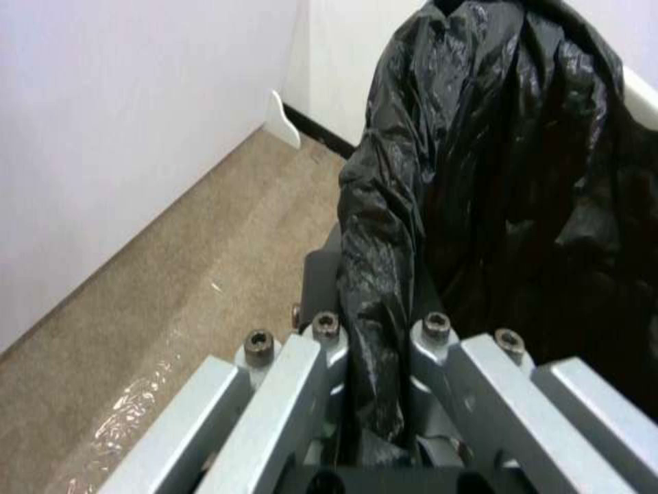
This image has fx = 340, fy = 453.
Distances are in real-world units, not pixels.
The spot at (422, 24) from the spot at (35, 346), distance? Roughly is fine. 616 mm.
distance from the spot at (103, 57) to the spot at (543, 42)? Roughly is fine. 497 mm.
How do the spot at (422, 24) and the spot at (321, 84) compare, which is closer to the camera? The spot at (422, 24).
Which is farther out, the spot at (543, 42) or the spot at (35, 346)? The spot at (35, 346).
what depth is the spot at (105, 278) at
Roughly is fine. 594 mm.
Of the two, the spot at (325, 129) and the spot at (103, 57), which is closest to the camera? The spot at (103, 57).
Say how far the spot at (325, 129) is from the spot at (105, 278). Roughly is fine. 812 mm.
